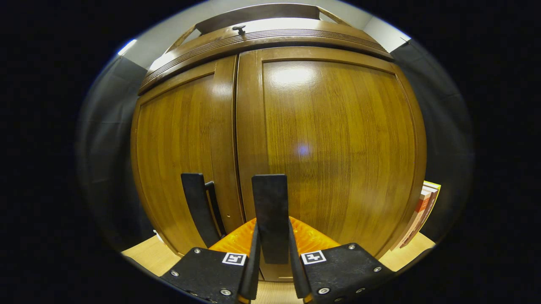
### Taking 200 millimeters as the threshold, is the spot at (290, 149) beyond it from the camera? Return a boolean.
False

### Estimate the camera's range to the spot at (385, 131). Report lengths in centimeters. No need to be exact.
15 centimeters

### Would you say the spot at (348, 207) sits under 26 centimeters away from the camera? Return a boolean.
True

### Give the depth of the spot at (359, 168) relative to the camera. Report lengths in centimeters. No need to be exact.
16 centimeters

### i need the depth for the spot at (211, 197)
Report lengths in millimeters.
164 millimeters

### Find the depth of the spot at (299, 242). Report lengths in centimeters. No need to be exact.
9 centimeters

